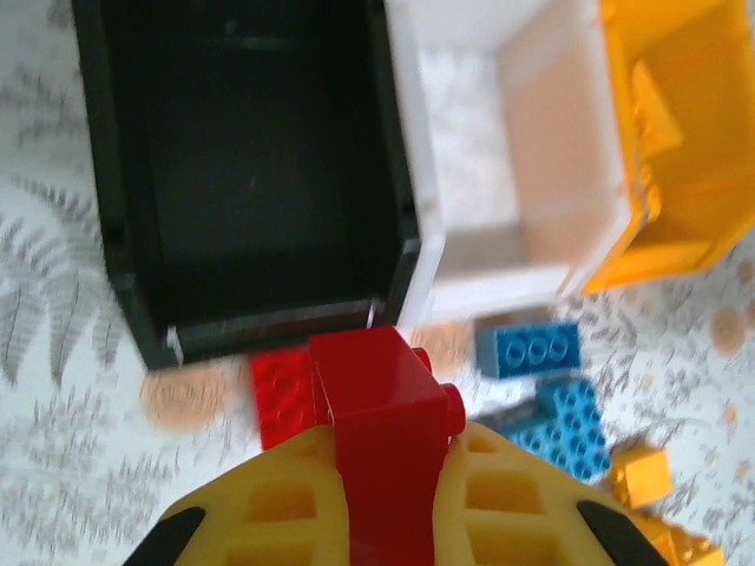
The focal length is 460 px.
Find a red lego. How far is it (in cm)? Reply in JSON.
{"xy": [281, 372], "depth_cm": 23.3}
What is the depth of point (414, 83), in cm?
20.2
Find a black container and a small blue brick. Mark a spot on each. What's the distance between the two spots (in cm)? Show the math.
Black container: at (257, 215), depth ~ 24.8 cm
Small blue brick: at (533, 348), depth ~ 28.7 cm
Difference across the image ~ 18.0 cm
Depth difference = 28.7 - 24.8 = 3.9 cm
Straight-line distance = sqrt(difference across the image**2 + depth difference**2) = sqrt(18.0**2 + 3.9**2) = 18.4 cm
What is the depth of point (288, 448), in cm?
8.1
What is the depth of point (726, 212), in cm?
29.3
